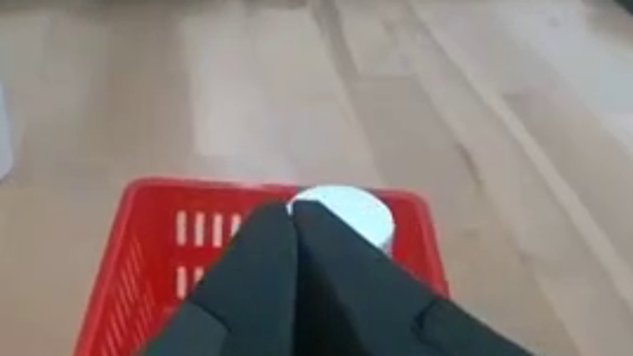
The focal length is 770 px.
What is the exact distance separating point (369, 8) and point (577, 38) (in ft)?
0.478

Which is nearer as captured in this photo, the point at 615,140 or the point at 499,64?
the point at 615,140

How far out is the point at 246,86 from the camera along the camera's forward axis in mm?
464

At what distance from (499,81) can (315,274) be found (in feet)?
1.407

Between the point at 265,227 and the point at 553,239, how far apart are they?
297mm

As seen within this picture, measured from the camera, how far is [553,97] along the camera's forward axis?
18.91 inches

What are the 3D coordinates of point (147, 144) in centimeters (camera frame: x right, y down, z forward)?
(-9.1, -1.8, 40.6)

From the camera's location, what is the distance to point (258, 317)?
7.2 cm

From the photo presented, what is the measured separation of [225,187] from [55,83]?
0.211m

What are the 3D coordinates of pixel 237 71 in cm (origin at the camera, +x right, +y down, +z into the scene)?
(-5.1, -6.7, 48.0)

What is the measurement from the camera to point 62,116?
0.421 meters

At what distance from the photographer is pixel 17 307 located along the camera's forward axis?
30.2 centimetres

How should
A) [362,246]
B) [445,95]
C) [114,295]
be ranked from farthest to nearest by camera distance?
[445,95], [114,295], [362,246]

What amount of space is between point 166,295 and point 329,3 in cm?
33.4

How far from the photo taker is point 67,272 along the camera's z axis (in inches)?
12.67

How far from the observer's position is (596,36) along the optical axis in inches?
22.03

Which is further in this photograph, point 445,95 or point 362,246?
point 445,95

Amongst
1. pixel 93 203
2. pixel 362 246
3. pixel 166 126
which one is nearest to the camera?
pixel 362 246

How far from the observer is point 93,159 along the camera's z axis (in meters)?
0.392

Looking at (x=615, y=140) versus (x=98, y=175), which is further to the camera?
(x=615, y=140)

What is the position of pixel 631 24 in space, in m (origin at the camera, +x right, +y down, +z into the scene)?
(0.226, -0.112, 0.579)

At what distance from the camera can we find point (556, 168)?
41.8cm
